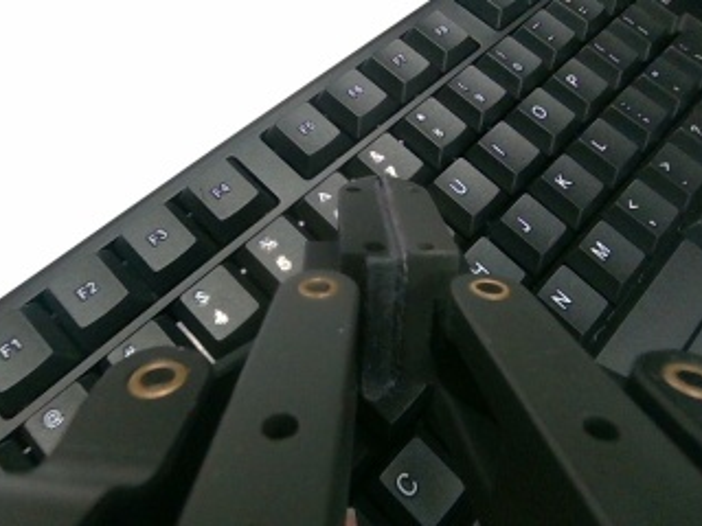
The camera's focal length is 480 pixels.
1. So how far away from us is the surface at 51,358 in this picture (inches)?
3.9
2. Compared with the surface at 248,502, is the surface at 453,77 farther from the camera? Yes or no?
yes
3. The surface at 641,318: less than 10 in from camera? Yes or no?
yes
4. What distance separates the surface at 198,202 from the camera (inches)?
4.5
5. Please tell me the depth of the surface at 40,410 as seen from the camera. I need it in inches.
3.7
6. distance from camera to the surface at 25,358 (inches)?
3.8
